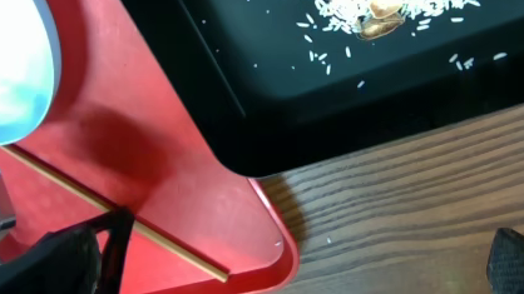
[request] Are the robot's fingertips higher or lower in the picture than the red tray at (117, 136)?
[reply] lower
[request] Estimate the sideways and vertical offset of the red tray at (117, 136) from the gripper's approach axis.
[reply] left by 13.6 cm, down by 8.5 cm
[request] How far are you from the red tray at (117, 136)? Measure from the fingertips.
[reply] 25.5 cm
